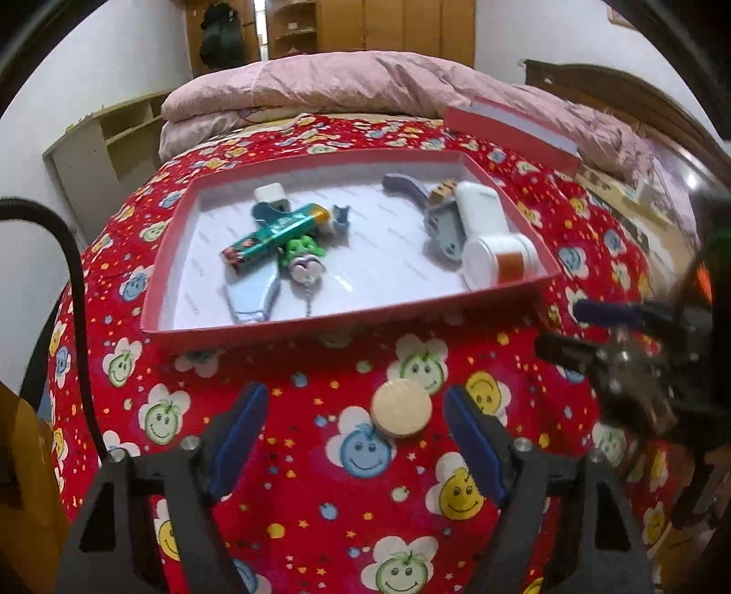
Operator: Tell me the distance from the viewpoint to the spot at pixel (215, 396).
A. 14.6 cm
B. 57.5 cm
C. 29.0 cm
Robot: A. 14.6 cm
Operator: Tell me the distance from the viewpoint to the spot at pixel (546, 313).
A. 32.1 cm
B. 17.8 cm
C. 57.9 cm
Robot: B. 17.8 cm
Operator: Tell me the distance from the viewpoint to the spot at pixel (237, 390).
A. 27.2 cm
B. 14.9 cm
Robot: B. 14.9 cm
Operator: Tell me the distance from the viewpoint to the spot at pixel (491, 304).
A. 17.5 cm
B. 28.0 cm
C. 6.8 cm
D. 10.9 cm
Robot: A. 17.5 cm
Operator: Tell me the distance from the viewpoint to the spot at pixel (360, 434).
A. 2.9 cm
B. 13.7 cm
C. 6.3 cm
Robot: B. 13.7 cm
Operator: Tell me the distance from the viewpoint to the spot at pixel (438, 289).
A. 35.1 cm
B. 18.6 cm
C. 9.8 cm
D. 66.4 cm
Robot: B. 18.6 cm
